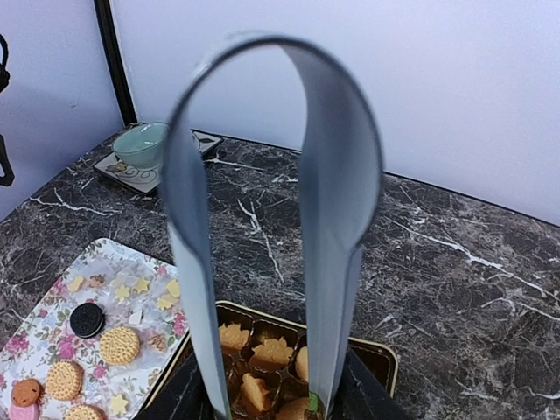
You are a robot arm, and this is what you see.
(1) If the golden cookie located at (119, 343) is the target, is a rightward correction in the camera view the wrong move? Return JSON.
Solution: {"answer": "yes"}
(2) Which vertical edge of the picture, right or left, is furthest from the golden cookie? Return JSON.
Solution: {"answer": "right"}
